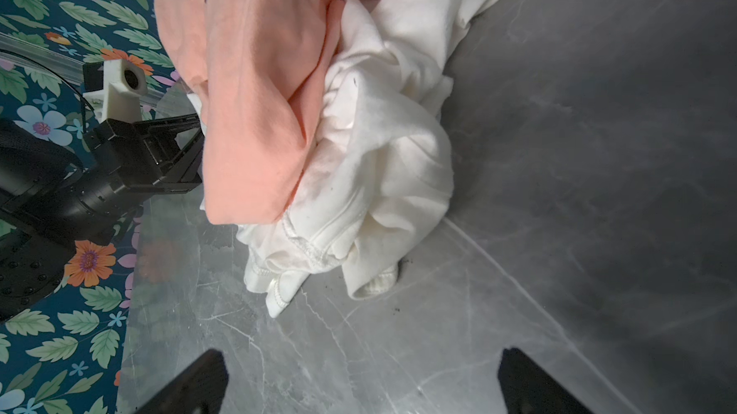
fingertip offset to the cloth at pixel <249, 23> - Left: 5 centimeters, up: 10 centimeters, forward: 8 centimeters.
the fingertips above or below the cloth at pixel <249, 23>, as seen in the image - Below.
